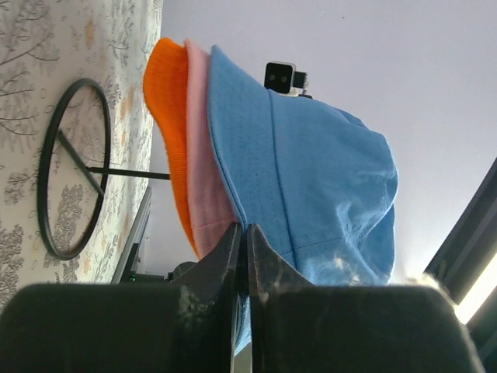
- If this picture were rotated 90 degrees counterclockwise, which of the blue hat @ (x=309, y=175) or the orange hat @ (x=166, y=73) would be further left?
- The orange hat
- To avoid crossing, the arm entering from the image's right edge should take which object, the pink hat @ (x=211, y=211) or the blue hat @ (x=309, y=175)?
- The blue hat
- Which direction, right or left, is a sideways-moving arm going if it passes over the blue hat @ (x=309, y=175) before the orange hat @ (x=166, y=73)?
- Left
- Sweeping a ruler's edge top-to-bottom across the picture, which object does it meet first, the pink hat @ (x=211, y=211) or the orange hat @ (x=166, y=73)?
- The orange hat
